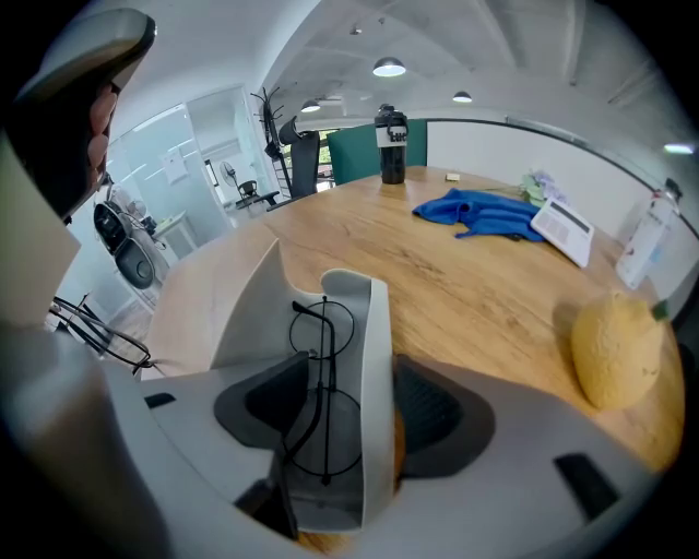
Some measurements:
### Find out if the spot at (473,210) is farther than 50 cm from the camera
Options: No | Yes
No

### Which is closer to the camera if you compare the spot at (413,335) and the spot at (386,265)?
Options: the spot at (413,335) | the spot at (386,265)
the spot at (413,335)

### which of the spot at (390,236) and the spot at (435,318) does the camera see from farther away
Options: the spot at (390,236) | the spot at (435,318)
the spot at (390,236)

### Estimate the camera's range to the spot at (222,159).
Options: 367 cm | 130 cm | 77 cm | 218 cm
367 cm

